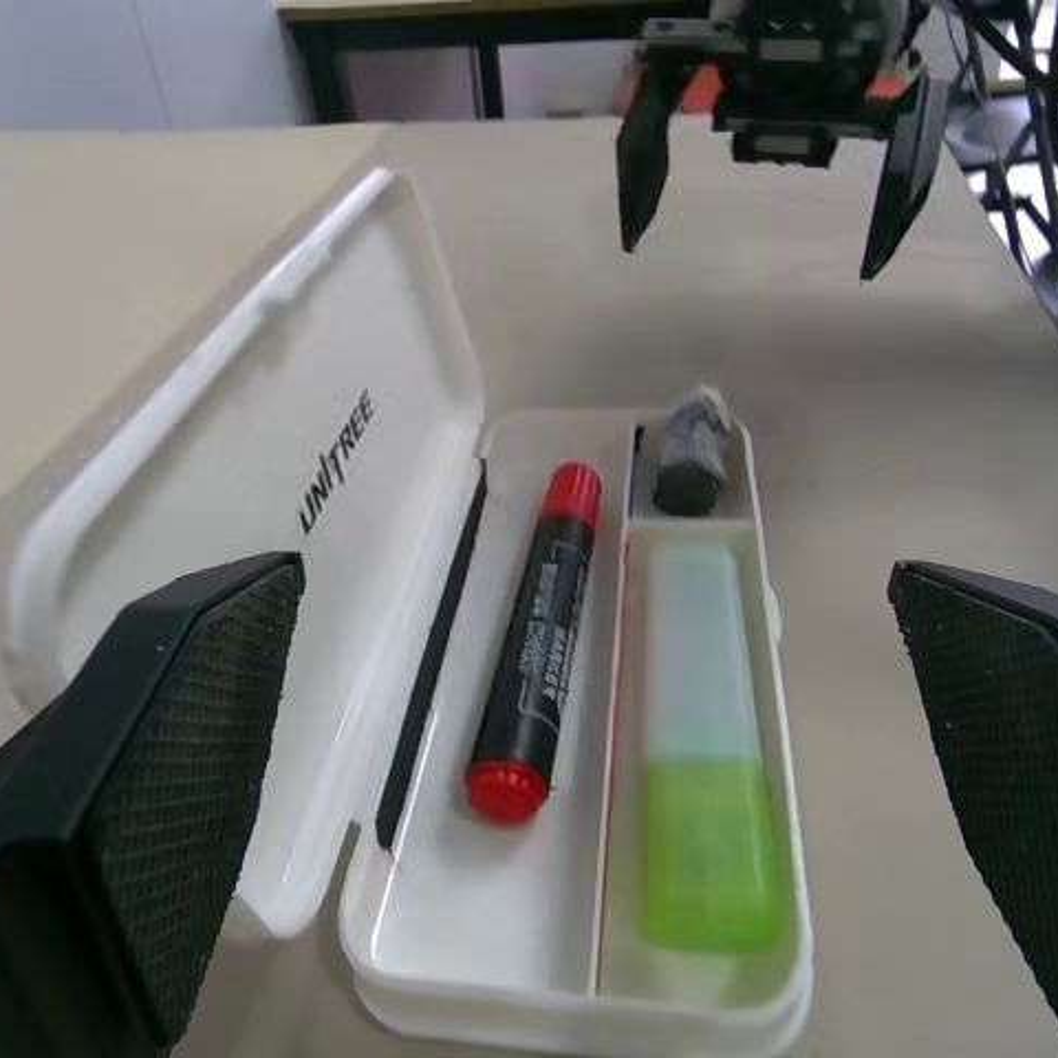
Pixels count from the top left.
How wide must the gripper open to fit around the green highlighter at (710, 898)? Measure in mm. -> Approx. 21mm.
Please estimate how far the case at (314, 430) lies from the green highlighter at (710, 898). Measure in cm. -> Approx. 11.0cm.
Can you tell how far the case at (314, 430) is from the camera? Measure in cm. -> Approx. 17.0cm.
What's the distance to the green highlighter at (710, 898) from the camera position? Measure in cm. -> Approx. 14.1cm.
